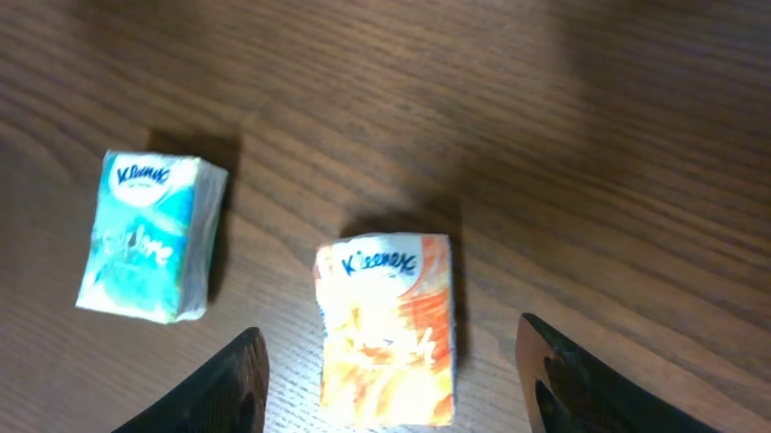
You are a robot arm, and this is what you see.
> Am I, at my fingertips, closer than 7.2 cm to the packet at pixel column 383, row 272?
yes
